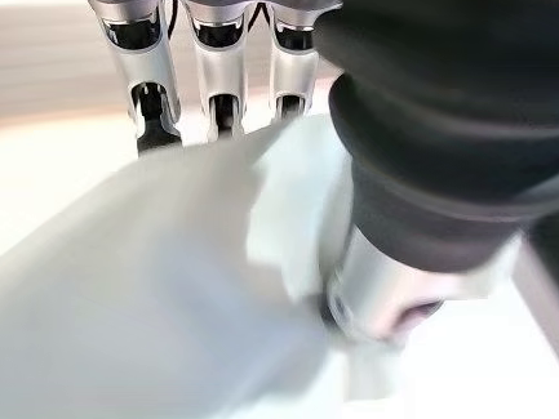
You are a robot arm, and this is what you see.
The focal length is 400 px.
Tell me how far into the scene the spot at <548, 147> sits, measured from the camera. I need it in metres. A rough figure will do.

0.11 metres

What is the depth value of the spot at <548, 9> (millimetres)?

85 millimetres

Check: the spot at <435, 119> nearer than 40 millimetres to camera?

no

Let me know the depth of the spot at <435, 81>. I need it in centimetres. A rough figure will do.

7 centimetres

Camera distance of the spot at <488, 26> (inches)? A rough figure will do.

3 inches

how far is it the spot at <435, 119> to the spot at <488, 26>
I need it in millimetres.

17 millimetres

